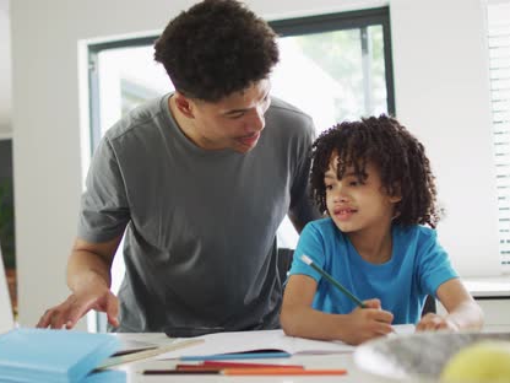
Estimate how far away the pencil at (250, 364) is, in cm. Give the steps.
Edge pixels: (199, 364), (303, 367)
Physical span parallel to the image plane ≈ 15.3 cm
Span in pixels = sqrt((303 - 199)^2 + (367 - 364)^2) = 104 px
Focal length ≈ 640 px
Distance = focal length * physical span / span in pixels = 640 * 15.3 / 104 = 94.2 cm
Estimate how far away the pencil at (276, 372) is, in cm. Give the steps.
Edge pixels: (220, 372), (347, 372)
Physical span parallel to the image plane ≈ 17.4 cm
Span in pixels = 347 - 220 = 127 px
Distance = focal length * physical span / span in pixels = 640 * 17.4 / 127 = 87.7 cm
